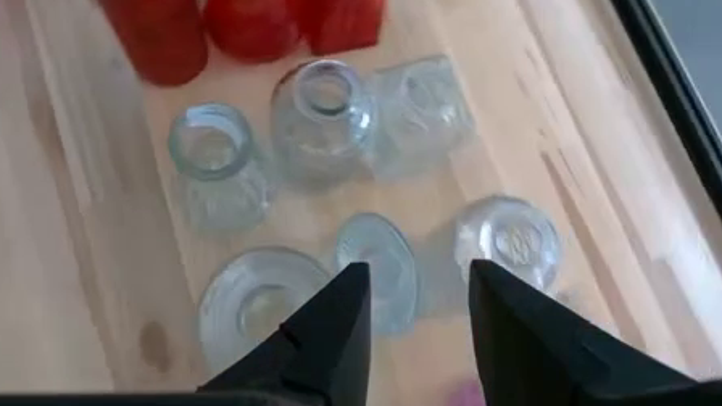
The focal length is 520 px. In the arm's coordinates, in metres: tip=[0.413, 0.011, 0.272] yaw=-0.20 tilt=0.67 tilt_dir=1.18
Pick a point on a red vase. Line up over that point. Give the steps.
Red vase: at (253, 5)
Going straight down, the gripper lands at: (328, 330)
Error right in the image ≈ -0.058 m
Error up in the image ≈ 0.185 m
Image right, in the arm's axes = (cos(yaw), sin(yaw)) = (cos(-0.20), sin(-0.20)) = (0.980, -0.199)
Image up, in the arm's axes = (-sin(yaw), cos(yaw)) = (0.199, 0.980)
Move = error right × image right + error up × image up = -0.058 × (0.980, -0.199) + 0.185 × (0.199, 0.980) = (-0.020, 0.193) m
Target = tip + move = (0.413, 0.011) + (-0.020, 0.193) = (0.393, 0.204) m
Distance to move = √((-0.020)² + 0.193²) = 0.194 m
Already lined up (within 0.02 m)? 0.194 ≥ 0.02, so no
